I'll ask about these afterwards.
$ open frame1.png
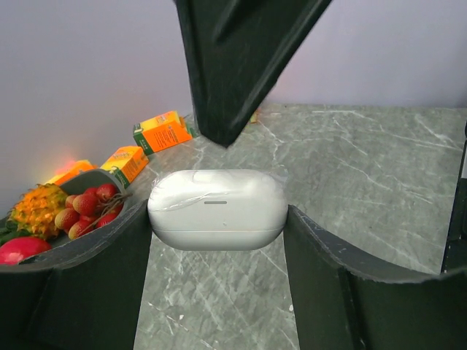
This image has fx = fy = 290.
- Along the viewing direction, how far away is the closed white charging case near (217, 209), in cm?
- 12.7 cm
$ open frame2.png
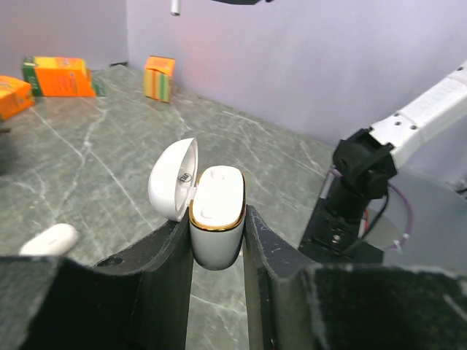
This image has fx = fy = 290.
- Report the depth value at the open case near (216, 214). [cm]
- 11.1 cm
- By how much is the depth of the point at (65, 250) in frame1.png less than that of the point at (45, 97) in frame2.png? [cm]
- 56.4 cm
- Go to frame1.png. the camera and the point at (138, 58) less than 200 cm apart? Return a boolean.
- True
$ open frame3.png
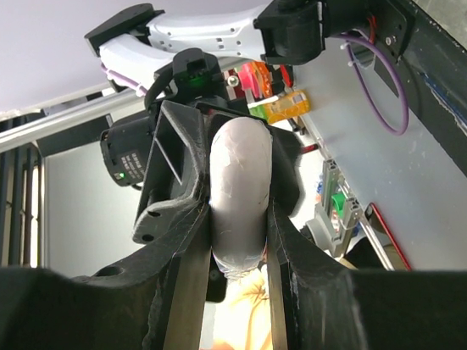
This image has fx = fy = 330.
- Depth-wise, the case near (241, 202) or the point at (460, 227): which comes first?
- The case near (241, 202)
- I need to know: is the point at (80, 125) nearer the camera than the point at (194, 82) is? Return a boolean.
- False
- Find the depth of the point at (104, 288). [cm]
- 4.5 cm
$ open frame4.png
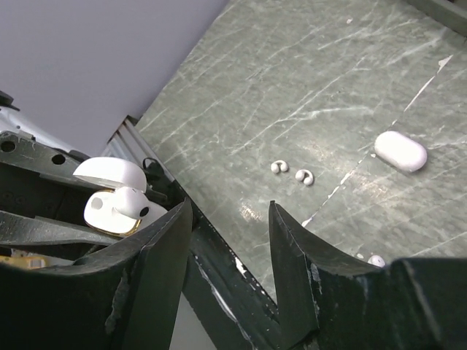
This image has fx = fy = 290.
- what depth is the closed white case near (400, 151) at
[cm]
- 36.9 cm
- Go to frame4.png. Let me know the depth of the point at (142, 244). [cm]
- 8.9 cm
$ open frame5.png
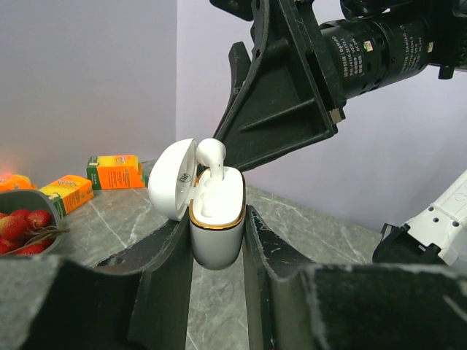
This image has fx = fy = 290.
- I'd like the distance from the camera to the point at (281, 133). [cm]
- 17.8 cm
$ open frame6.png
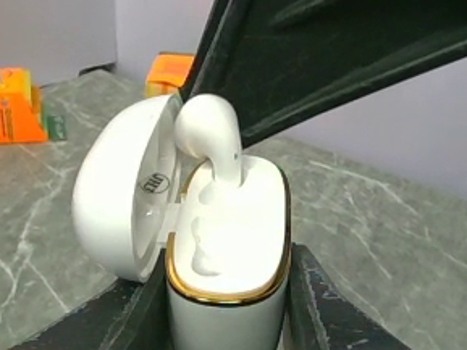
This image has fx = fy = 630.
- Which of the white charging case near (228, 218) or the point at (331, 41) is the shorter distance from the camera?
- The white charging case near (228, 218)
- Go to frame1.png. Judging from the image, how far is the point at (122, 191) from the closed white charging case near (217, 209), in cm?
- 44.9 cm
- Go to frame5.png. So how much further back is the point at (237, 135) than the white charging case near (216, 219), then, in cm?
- 6.5 cm
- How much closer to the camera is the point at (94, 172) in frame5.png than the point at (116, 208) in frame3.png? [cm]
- 235.0 cm
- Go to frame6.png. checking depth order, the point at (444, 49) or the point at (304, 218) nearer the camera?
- The point at (444, 49)
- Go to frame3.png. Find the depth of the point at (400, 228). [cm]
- 59.5 cm
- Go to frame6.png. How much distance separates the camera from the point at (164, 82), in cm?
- 76.0 cm
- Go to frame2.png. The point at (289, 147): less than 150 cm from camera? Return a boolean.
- True
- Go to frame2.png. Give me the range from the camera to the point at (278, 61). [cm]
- 71.6 cm
